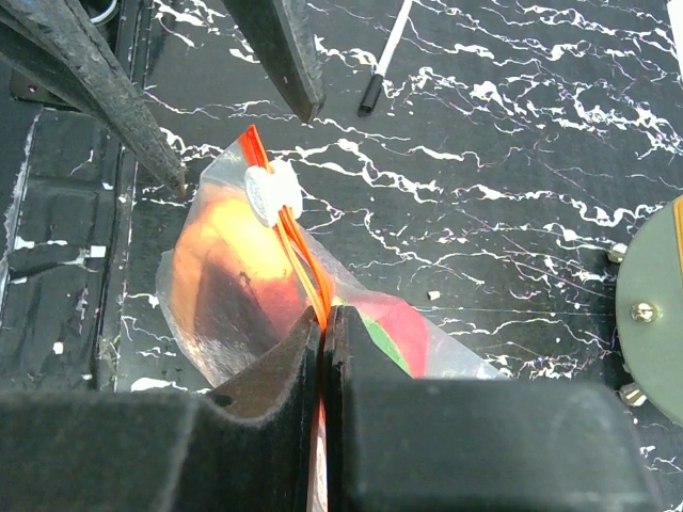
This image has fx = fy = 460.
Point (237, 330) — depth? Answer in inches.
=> It's 6.6 inches away.
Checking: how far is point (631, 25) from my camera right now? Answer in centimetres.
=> The depth is 64.0 centimetres.
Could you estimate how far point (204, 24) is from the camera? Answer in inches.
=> It's roughly 16.9 inches from the lens.
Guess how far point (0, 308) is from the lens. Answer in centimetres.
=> About 32.6 centimetres.
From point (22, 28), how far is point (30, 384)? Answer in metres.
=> My estimate is 0.294 metres.
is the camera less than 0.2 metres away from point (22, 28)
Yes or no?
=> yes
